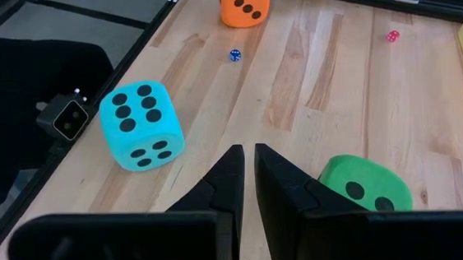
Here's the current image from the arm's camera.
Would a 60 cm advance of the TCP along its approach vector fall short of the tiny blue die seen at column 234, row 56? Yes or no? no
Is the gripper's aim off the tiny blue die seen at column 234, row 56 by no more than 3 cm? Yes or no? yes
